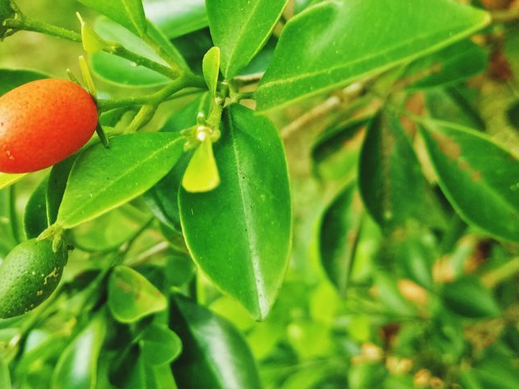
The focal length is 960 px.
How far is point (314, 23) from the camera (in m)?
0.133
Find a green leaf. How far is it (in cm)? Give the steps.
Position in the image: (362, 36)
Opposite edges: (259, 84), (473, 7)
Span in pixels = sqrt((473 - 259)^2 + (84 - 7)^2) = 227 px
True span: about 3.0 cm
Distance = focal length * true span / span in pixels = 960 * 3.0 / 227 = 12.7 cm
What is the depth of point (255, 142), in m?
0.141
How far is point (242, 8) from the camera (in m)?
0.146
